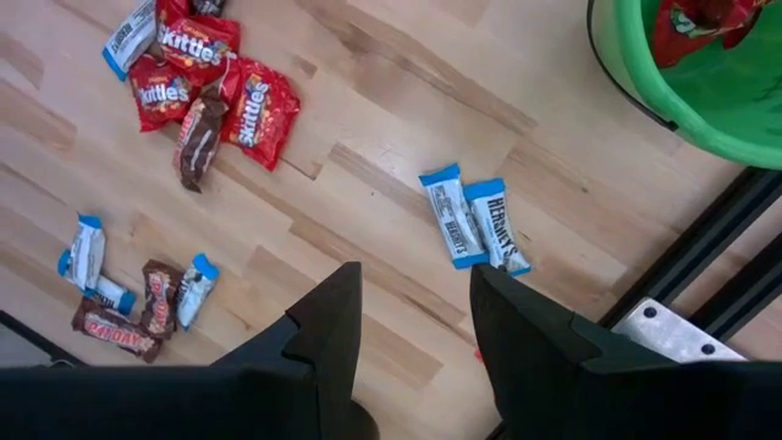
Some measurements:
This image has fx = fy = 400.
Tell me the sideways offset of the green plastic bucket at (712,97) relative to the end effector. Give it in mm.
right by 207mm
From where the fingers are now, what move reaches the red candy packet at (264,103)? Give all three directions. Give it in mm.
left by 119mm / up by 28mm / forward by 259mm
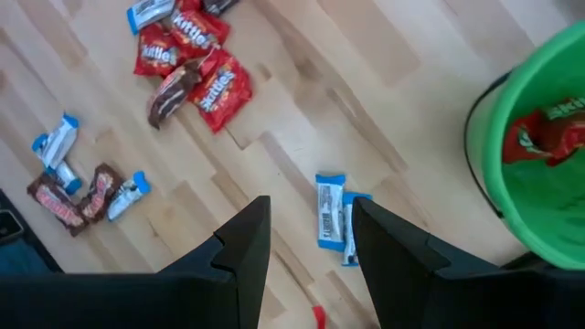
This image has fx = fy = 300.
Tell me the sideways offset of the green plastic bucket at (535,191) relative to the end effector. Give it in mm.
right by 228mm
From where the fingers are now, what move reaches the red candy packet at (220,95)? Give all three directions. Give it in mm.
left by 95mm / up by 7mm / forward by 264mm
